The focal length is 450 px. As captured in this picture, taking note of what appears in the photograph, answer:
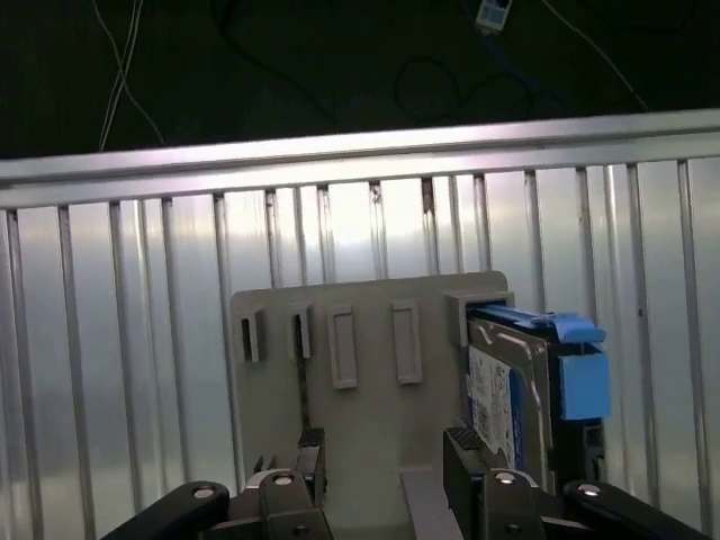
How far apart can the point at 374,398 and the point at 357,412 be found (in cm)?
1.6

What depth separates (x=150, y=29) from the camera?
1.139 m

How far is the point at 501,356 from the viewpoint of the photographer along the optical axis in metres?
0.239

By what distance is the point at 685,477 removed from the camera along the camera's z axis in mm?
342

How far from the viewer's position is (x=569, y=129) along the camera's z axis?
1.121ft

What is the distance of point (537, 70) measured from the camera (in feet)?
3.784

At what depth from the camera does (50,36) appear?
113.9cm

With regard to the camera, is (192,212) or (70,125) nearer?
(192,212)

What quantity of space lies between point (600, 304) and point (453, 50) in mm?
1010

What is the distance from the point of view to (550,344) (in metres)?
0.186

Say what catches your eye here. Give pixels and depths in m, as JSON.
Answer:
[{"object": "disk", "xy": [506, 394], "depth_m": 0.235}, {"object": "bare tray", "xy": [371, 428], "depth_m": 0.334}]

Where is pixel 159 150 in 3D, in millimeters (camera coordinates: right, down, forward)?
(-151, -95, 339)

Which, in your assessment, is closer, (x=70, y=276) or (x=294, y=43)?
(x=70, y=276)

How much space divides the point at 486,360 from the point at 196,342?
215 mm

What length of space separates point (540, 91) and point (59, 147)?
4.111 feet

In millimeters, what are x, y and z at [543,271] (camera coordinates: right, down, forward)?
(144, -3, 344)

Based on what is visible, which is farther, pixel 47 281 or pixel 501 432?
pixel 47 281

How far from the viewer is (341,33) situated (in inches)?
45.10
